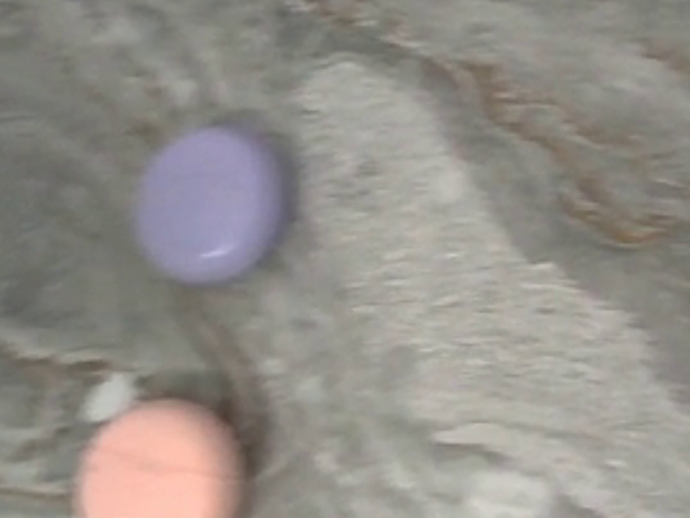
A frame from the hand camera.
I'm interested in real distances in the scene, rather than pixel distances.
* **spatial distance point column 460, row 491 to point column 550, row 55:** 5 in.
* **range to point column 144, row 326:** 13 in.
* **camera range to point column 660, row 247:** 10 in.
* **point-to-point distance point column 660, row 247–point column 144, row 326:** 7 in.
